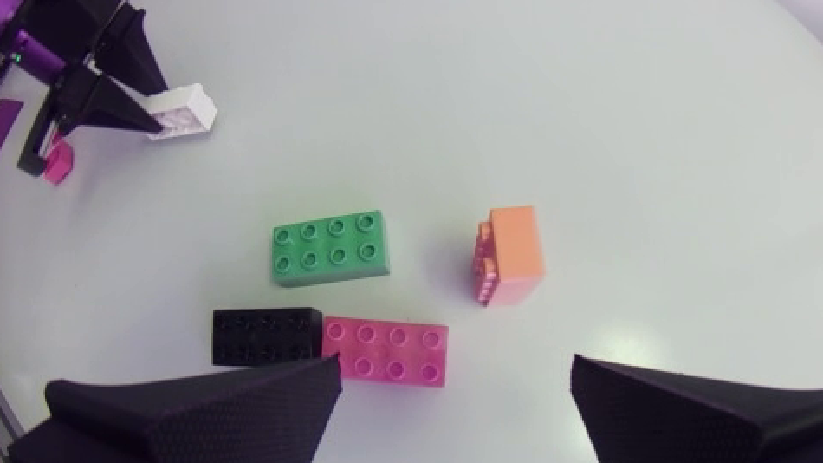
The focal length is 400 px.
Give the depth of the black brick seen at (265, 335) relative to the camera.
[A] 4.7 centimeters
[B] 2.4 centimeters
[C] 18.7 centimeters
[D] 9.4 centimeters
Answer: C
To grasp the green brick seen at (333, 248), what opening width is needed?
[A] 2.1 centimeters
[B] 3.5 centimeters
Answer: B
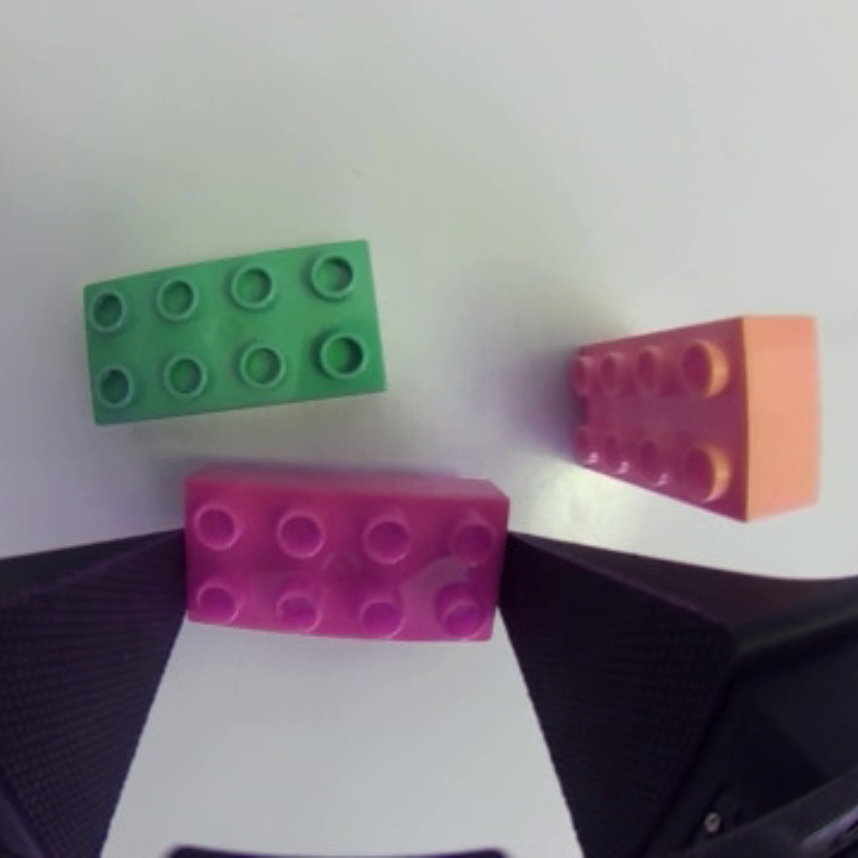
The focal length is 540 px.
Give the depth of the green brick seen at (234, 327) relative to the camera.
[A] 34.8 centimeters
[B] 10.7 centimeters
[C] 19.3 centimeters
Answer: B
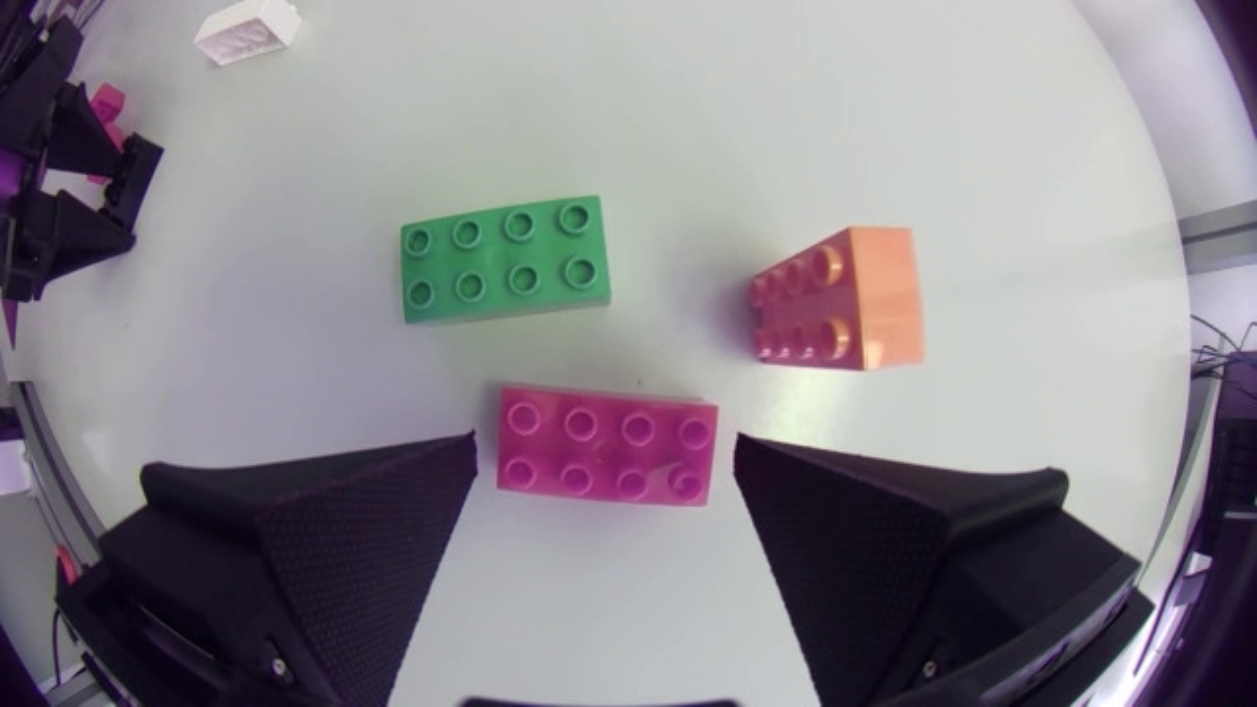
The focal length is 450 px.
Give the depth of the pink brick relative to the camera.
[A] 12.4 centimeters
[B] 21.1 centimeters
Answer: A
